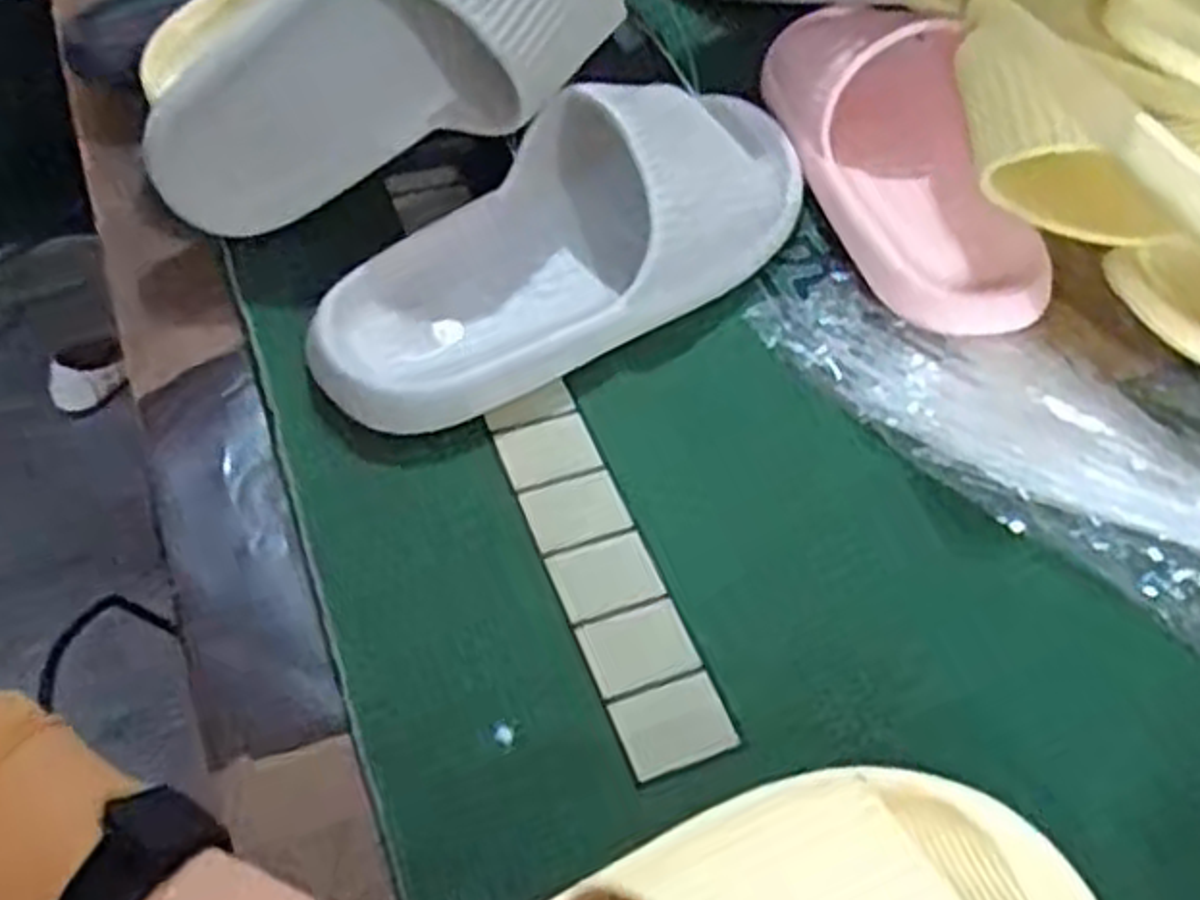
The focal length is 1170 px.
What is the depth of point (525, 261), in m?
0.51
